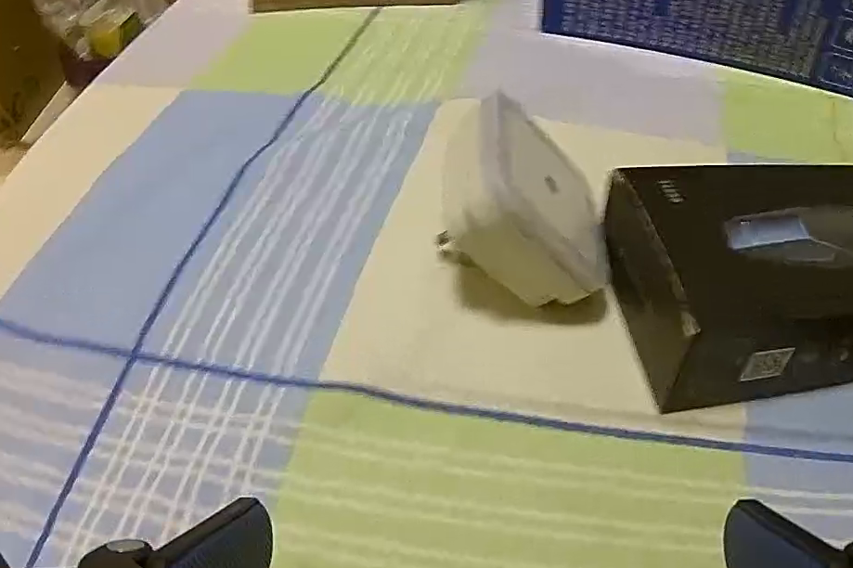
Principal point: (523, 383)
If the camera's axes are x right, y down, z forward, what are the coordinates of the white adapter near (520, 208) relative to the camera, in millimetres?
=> [6, -40, 211]
